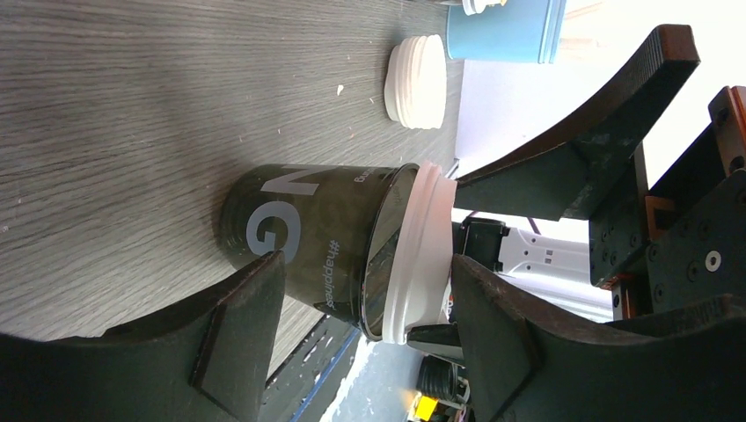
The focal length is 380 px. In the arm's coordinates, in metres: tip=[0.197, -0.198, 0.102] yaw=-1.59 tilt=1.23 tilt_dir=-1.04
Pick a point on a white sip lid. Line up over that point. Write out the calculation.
White sip lid: pixel (420, 268)
Spot straight below the gripper: (355, 256)
Gap right in the picture ≈ 0.006 m
Gap up in the picture ≈ -0.003 m
Picture right, in the arm's axes = (cos(yaw), sin(yaw)) = (cos(-1.59), sin(-1.59)) = (-0.019, -1.000)
Picture up, in the arm's axes = (-sin(yaw), cos(yaw)) = (1.000, -0.019)
Move = gap right × picture right + gap up × picture up = 0.006 × (-0.019, -1.000) + (-0.003) × (1.000, -0.019) = (-0.003, -0.006) m
Target = tip + move = (0.197, -0.198) + (-0.003, -0.006) = (0.194, -0.204) m
Length of the move = √((-0.003)² + (-0.006)²) = 0.007 m
Lined up already (within 0.02 m)? 0.007 < 0.02, so yes
